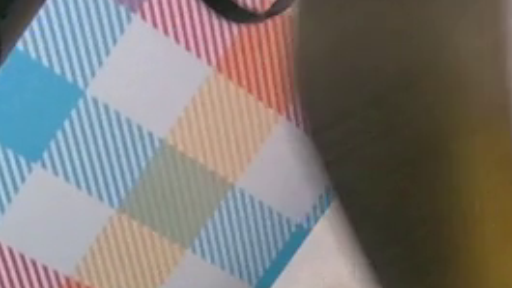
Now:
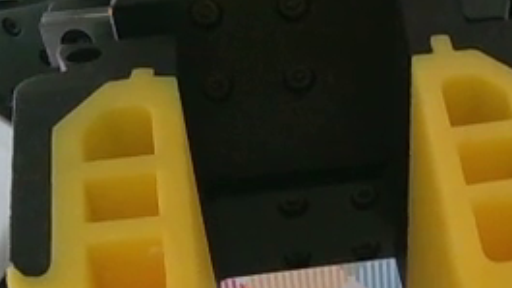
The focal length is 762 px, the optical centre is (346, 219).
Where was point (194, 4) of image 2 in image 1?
moved
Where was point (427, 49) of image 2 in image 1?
moved
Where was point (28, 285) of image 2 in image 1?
moved
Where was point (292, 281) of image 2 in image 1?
[123, 263]
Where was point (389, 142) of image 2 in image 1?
moved
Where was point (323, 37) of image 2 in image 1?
moved
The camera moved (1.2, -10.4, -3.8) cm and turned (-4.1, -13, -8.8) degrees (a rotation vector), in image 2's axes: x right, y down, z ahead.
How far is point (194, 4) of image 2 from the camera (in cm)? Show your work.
In image 1: it moved, so can't triangulate
Depth by eye ≈ 13.5 cm
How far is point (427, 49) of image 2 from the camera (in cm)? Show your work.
In image 1: it moved, so can't triangulate
Depth by eye ≈ 12.9 cm
